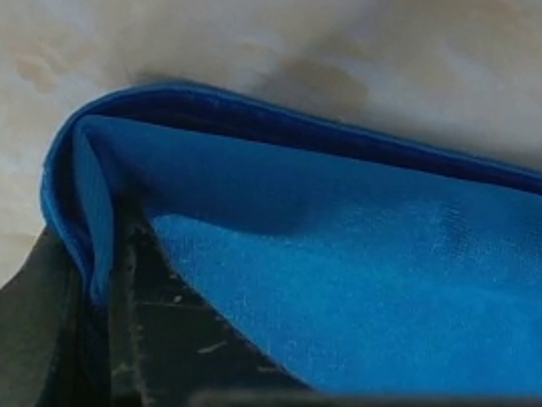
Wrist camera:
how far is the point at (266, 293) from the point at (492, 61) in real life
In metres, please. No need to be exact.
0.07 m
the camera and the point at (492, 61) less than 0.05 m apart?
no
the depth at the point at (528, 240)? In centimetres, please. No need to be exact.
I'd estimate 15 cm.
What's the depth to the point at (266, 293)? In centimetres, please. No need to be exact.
About 17 cm from the camera.
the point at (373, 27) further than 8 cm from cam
yes
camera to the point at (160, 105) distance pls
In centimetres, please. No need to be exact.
The point at (160, 105) sits about 14 cm away.
